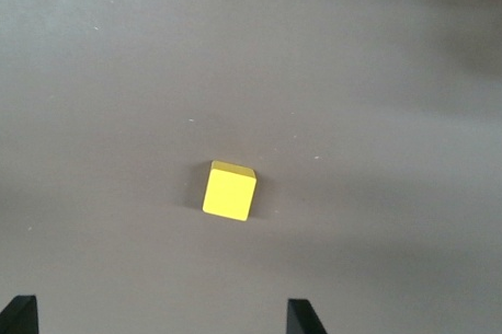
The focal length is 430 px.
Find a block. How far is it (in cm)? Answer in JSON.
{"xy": [231, 181], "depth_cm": 46.1}
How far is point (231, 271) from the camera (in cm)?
51.8
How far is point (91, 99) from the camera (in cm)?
49.1
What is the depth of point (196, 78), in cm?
47.7
